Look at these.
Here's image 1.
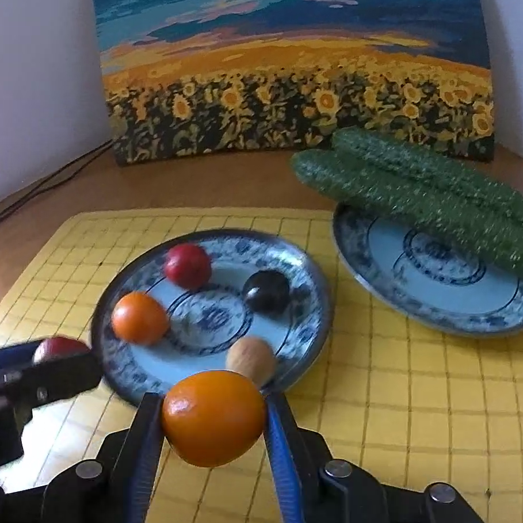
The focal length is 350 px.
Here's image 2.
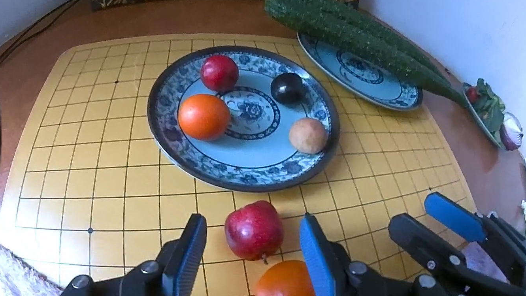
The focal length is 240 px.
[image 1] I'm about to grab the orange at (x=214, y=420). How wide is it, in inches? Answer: Approx. 1.3 in.
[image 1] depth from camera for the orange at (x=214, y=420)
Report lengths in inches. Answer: Approx. 4.1 in.
